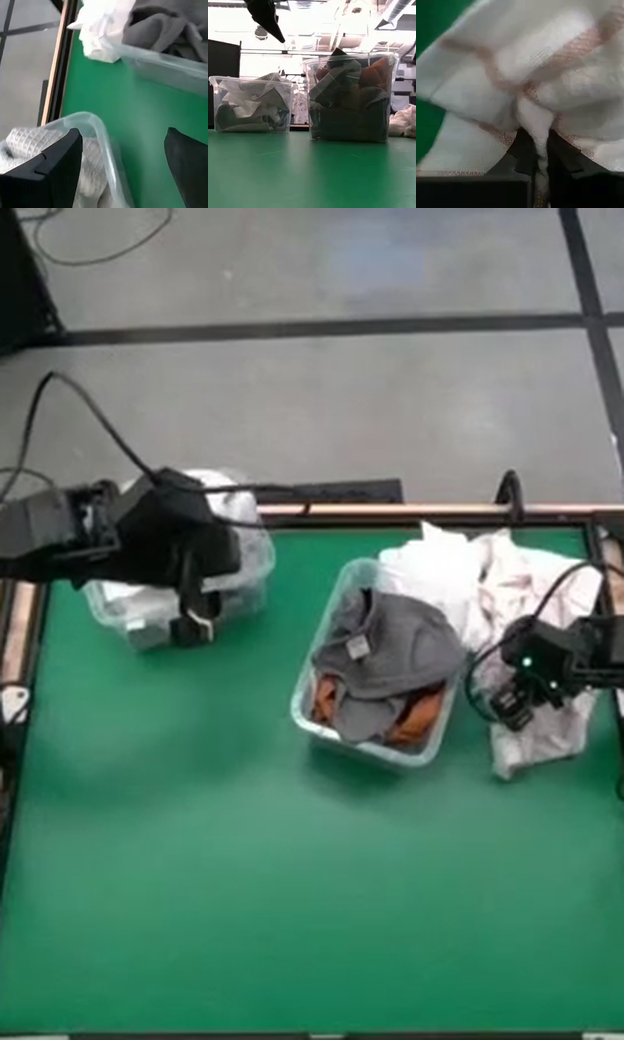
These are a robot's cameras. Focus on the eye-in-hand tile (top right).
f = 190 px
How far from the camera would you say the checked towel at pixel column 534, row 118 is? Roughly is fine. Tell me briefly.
Depth: 4 inches.

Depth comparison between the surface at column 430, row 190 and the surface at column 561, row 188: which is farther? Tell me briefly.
The farther one is the surface at column 561, row 188.

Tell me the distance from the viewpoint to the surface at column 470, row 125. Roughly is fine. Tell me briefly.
About 4 inches.

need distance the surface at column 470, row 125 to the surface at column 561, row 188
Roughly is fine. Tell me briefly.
Around 2 inches, point to point.

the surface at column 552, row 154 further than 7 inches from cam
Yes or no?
No.

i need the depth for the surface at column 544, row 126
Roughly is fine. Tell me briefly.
The surface at column 544, row 126 sits about 4 inches away.

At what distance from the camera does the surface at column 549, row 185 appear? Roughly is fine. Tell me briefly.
Its depth is about 4 inches.

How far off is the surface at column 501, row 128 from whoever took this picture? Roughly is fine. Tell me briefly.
Roughly 4 inches from the viewpoint.

